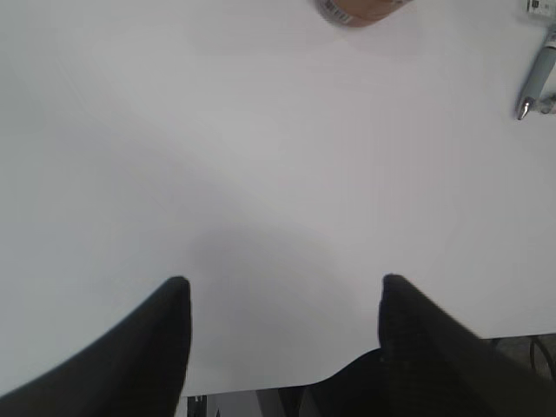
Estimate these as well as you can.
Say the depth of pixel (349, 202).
303mm.
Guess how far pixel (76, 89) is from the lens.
257mm.
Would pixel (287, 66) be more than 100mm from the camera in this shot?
Yes.
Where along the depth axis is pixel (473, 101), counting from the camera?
312mm.
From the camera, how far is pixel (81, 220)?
268mm.
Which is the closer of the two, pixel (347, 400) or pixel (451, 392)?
Pixel (451, 392).
